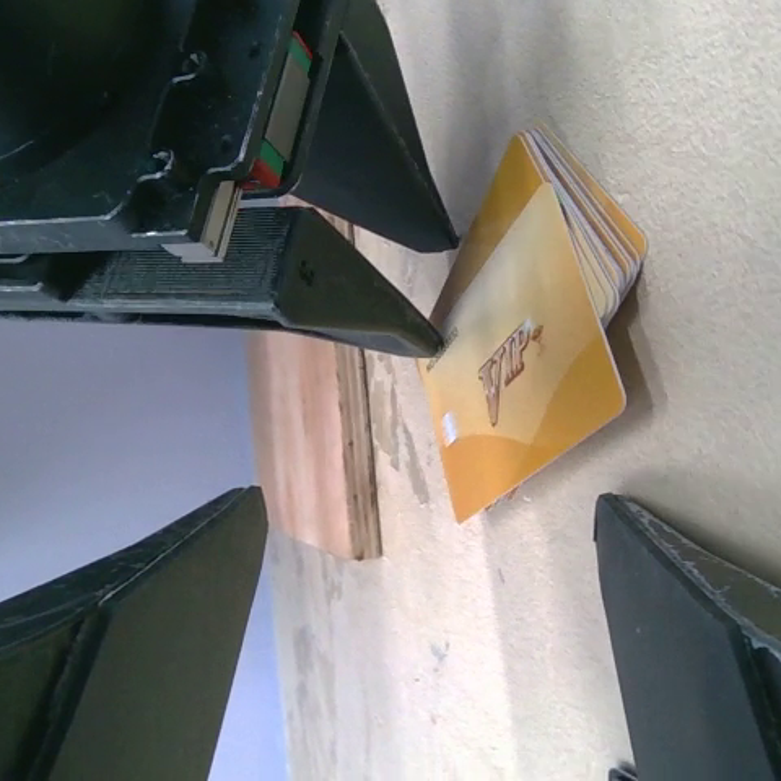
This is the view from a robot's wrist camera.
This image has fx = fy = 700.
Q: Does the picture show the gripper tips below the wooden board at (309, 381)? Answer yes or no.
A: yes
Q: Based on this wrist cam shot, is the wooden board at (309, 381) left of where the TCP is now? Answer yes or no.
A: yes
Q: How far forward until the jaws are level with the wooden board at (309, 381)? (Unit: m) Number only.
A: 0.143
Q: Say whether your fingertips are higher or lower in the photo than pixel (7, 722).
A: higher
